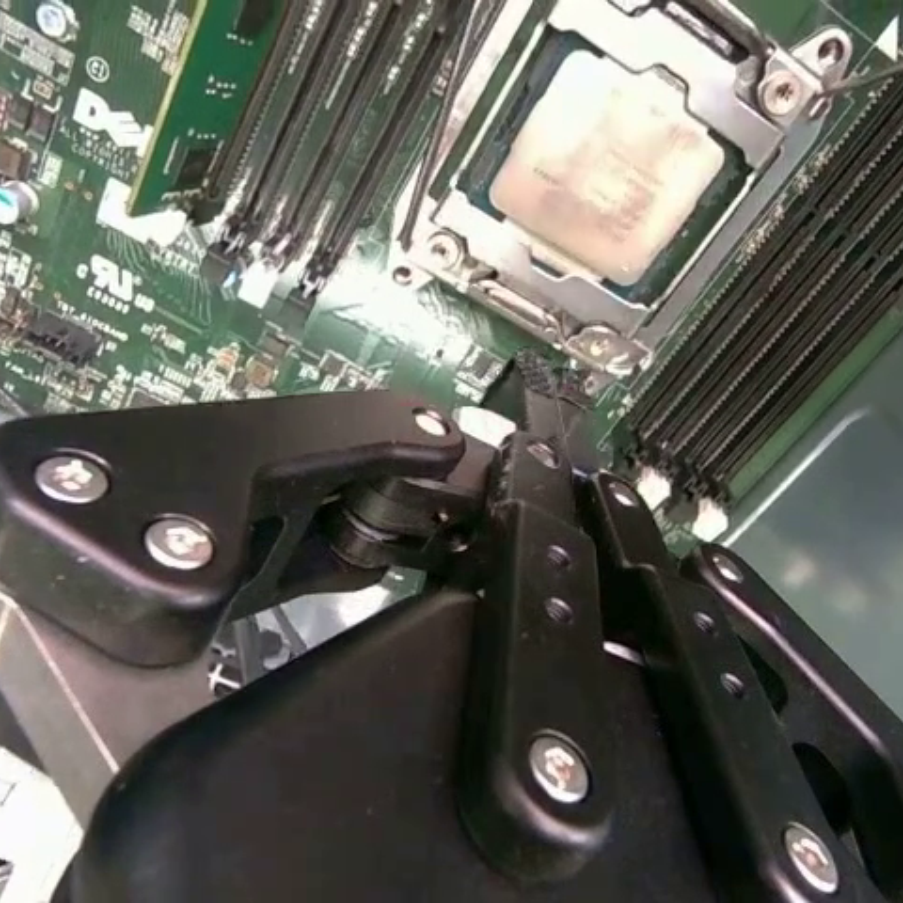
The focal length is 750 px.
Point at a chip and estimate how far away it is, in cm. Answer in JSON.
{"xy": [610, 164], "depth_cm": 16.8}
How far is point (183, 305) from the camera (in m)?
0.20
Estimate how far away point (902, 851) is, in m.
0.08
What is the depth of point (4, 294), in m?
0.20
